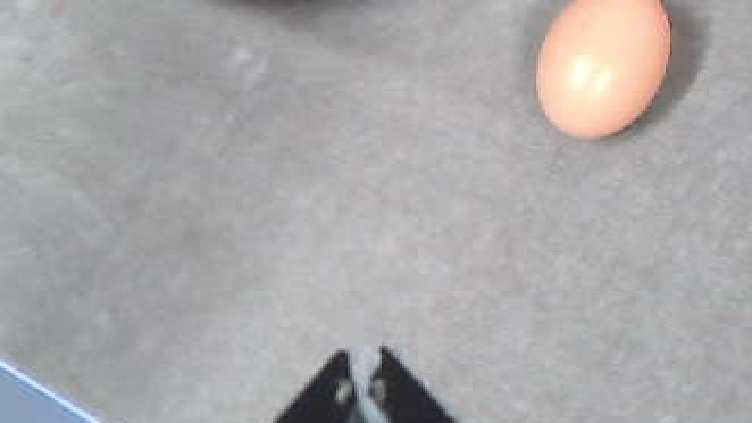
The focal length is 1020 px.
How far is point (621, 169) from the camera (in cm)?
37.3
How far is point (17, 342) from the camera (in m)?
0.42
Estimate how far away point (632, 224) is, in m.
0.36
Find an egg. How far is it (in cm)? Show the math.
Position in the image: (605, 46)
Edges: (539, 59), (666, 59)
Apparent span = 666 - 539 = 127 px
Actual span: about 4.3 cm
Depth = focal length * actual span / apparent span = 1020 * 4.3 / 127 = 34.5 cm
